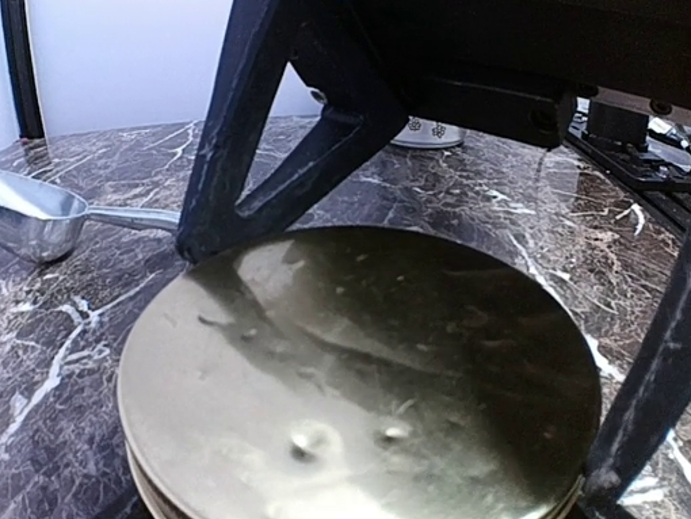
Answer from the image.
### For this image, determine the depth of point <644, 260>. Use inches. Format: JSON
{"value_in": 9}

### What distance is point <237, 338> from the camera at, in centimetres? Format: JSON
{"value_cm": 8}

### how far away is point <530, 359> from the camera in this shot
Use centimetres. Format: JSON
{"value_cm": 7}

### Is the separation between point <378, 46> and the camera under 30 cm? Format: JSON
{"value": true}

